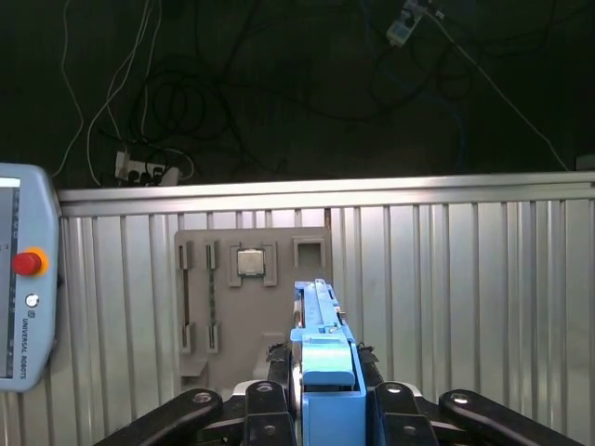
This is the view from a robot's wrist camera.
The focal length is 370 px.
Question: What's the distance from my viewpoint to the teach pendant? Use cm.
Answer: roughly 46.7 cm

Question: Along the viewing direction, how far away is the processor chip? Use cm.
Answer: roughly 47.9 cm

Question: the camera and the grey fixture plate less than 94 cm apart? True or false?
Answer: true

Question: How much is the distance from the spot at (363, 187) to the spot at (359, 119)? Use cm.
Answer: roughly 89.0 cm

